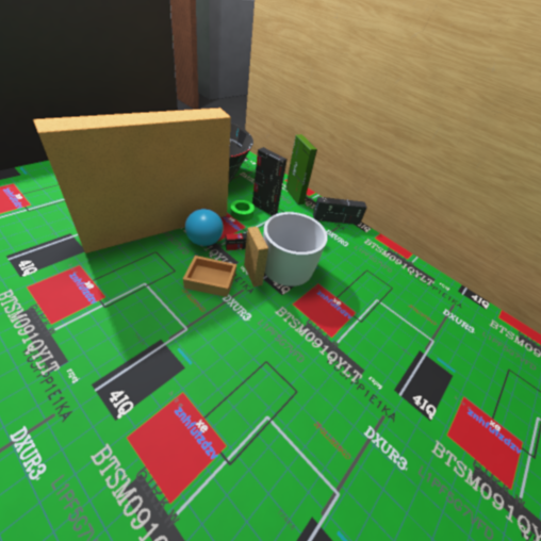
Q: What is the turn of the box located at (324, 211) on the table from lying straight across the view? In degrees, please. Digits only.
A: 1
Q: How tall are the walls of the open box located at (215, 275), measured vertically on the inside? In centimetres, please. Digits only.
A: 1.8
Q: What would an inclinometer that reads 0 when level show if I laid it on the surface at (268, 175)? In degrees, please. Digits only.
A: 90
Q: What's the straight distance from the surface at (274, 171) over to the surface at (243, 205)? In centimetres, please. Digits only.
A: 10.5
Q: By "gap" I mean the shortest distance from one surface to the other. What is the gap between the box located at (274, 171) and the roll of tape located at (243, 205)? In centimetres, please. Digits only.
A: 1.8
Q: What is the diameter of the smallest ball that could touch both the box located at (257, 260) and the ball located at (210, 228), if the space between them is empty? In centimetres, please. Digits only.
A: 6.0
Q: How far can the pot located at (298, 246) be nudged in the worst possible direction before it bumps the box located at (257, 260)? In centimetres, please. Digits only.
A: 0.8
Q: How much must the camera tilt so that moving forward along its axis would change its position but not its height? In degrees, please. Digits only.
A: 47
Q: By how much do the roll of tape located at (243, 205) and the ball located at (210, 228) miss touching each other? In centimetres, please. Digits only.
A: 5.8
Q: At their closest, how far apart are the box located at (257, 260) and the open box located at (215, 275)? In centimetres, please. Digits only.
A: 1.9
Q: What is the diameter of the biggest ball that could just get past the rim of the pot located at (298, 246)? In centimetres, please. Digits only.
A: 9.8
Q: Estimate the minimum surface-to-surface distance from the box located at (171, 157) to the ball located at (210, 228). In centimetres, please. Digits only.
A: 1.9
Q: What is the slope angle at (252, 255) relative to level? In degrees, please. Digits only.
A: 89
